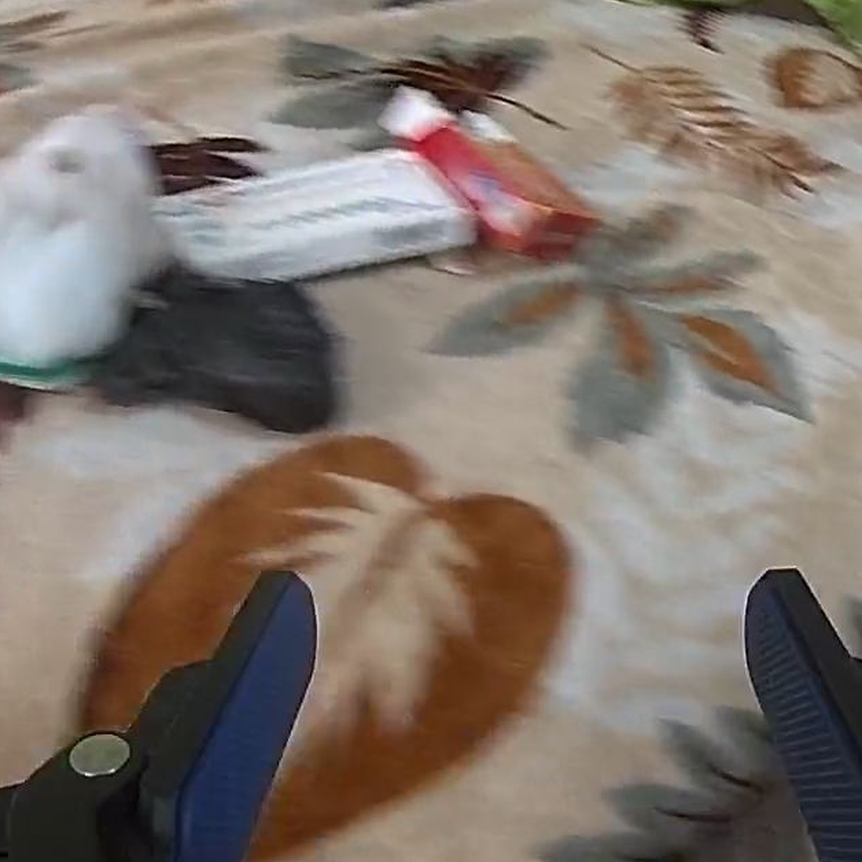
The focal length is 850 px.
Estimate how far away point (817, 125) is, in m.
0.542
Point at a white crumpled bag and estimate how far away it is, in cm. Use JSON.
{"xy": [50, 249], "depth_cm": 21.6}
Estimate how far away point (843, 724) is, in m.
0.082
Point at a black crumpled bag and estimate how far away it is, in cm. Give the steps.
Pixel: (235, 352)
Edges: (211, 409), (233, 283)
Size in the image = √((233 − 211)² + (409 − 283)²) = 128 px
Real size ≈ 3.9 cm
Distance from the camera = focal length × real size ÷ size in the image = 850 × 3.9 ÷ 128 = 25.9 cm
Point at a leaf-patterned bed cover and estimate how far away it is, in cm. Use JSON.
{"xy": [674, 496], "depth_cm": 28.7}
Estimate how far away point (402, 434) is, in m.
0.272
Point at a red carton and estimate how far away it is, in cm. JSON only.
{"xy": [503, 187], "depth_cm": 32.3}
